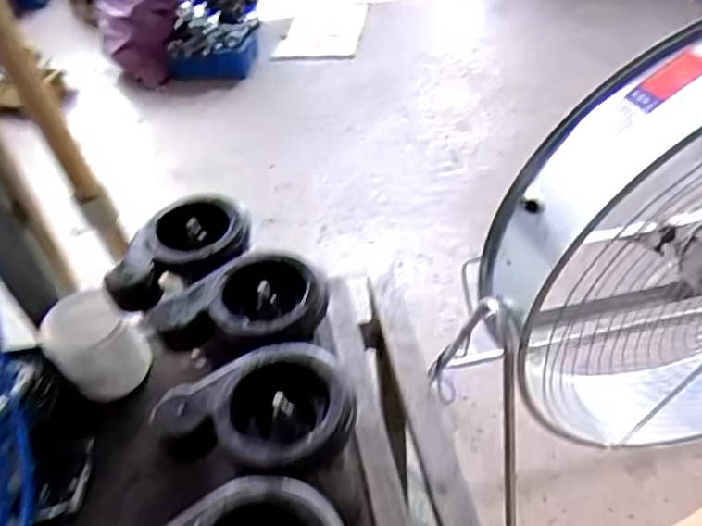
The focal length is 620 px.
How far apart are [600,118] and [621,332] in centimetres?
33.3

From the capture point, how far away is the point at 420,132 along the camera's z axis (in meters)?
2.388

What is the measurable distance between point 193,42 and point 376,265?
1252mm

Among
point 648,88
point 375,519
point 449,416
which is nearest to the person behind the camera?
point 375,519

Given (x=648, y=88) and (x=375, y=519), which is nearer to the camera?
(x=375, y=519)

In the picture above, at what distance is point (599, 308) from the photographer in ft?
3.361

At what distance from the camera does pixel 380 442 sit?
0.661 metres

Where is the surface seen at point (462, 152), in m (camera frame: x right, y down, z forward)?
(0.414, -0.410, 2.280)

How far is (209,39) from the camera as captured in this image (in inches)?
99.27

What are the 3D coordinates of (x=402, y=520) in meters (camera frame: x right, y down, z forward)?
(0.051, 0.256, 0.611)

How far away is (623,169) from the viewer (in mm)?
827

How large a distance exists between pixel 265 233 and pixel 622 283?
1277 millimetres

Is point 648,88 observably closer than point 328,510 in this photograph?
No

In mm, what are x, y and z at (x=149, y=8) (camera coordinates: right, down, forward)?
(-799, -1009, 2442)

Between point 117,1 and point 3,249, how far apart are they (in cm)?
217.6

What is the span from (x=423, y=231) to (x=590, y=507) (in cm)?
97.8

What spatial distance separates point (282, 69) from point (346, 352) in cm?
208.2

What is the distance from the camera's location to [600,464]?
147.3 centimetres

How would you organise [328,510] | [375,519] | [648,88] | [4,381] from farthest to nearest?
[648,88] > [4,381] > [375,519] > [328,510]

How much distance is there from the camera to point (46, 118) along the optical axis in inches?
25.11

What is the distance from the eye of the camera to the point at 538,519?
1.354 m

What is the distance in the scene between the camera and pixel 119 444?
71.0 centimetres

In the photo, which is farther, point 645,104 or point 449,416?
point 449,416
